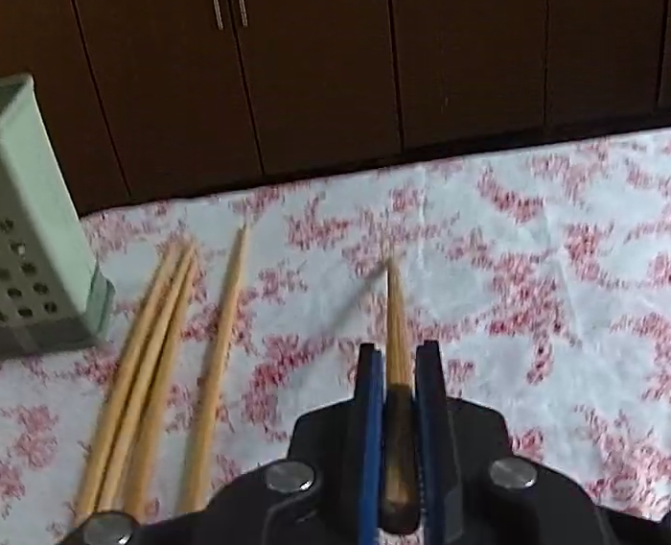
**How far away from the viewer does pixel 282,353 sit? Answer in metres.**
0.296 metres.

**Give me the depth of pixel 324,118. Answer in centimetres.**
145.5 centimetres.

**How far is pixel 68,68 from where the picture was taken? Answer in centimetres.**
127.3 centimetres.

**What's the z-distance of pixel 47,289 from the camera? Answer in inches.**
11.3 inches.

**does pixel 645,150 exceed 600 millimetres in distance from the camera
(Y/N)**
N.

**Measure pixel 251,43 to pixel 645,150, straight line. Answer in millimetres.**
1098 millimetres.

